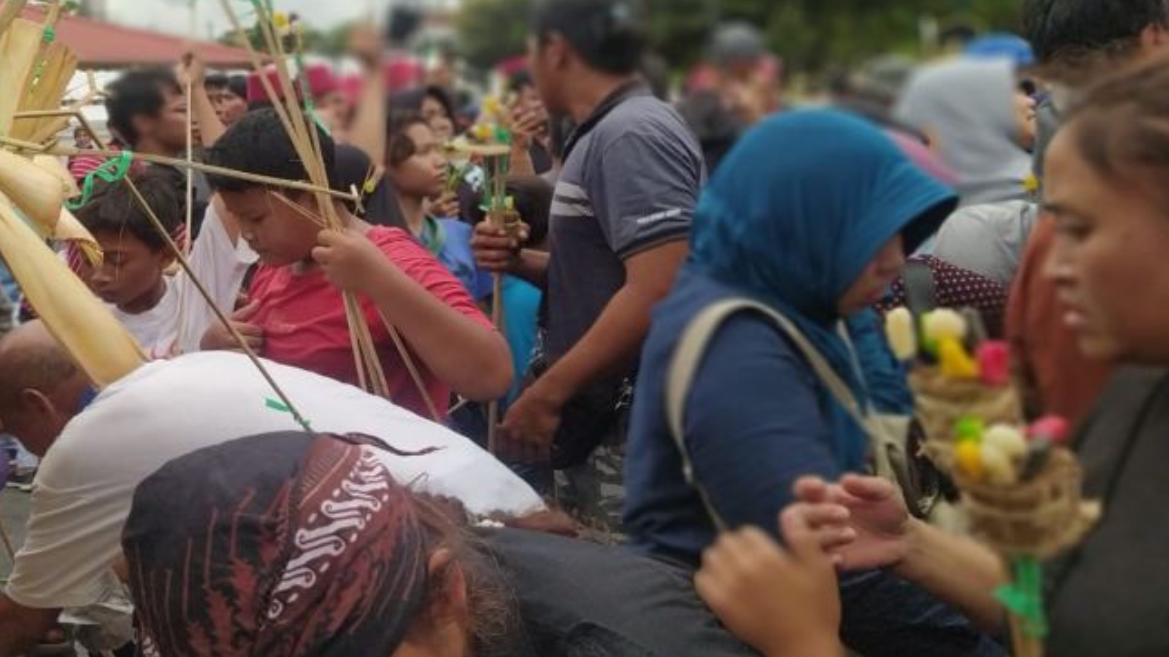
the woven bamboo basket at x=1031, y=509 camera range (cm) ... 142.1
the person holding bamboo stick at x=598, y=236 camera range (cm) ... 273.4
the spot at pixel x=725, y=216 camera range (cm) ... 146.6
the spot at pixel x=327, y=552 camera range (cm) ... 197.1
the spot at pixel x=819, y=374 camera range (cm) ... 145.9
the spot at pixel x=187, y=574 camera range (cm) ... 197.7
